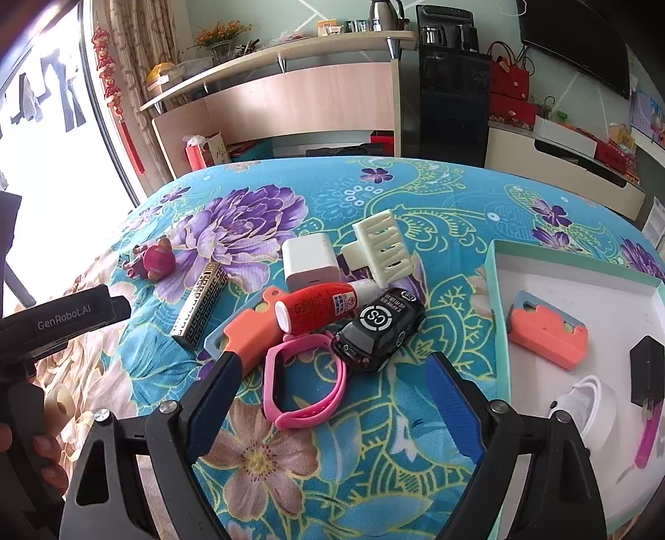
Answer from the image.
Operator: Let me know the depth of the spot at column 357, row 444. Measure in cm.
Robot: The depth is 12.2 cm.
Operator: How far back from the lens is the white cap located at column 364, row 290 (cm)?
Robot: Close to 17.9 cm.
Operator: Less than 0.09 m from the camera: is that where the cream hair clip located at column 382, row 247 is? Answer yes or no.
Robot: no
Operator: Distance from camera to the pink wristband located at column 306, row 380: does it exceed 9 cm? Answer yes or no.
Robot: yes
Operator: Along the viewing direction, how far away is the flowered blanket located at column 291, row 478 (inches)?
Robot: Roughly 4.4 in.
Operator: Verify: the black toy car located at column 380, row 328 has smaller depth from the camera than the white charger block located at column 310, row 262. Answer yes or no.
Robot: yes
